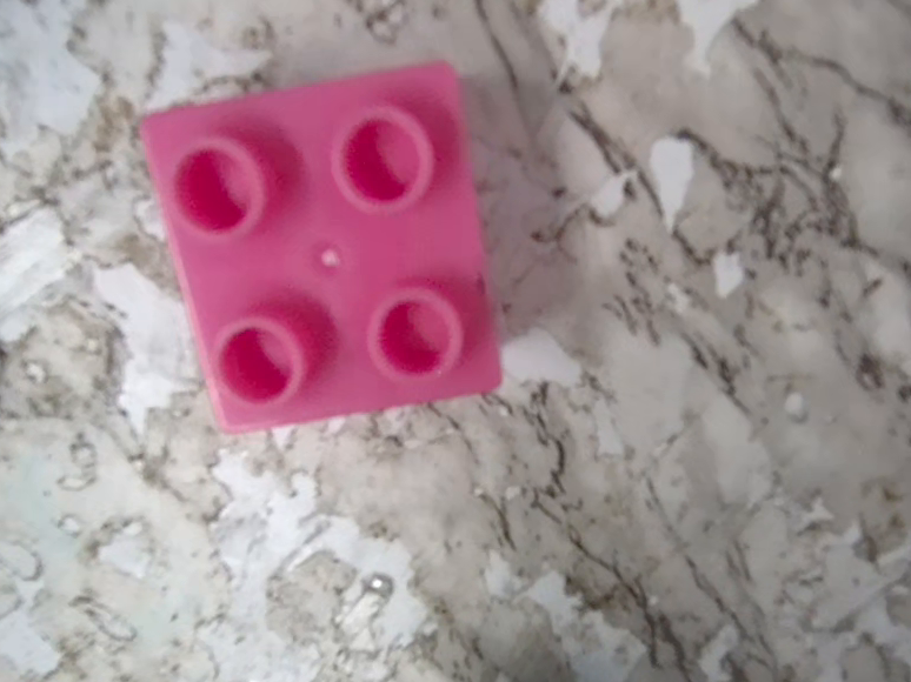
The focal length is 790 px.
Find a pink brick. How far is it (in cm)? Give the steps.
Location: (317, 198)
Endpoints: (180, 277), (478, 224)
Size in pixels = sqrt((478 - 180)^2 + (277 - 224)^2) = 303 px
True size: about 3.0 cm
Depth = focal length * true size / size in pixels = 790 * 3.0 / 303 = 7.8 cm
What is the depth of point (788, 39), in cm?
9.4
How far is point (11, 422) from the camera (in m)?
0.105
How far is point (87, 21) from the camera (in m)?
0.092
